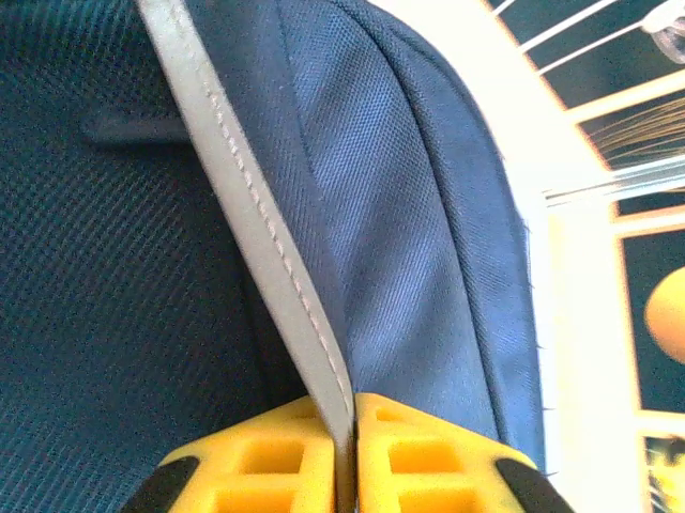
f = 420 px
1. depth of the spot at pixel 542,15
It's 46.5 cm away.
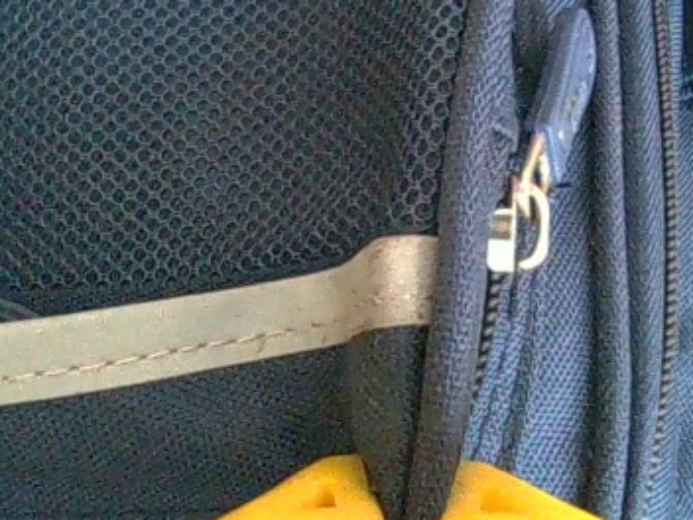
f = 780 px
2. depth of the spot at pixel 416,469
It's 8.2 cm away.
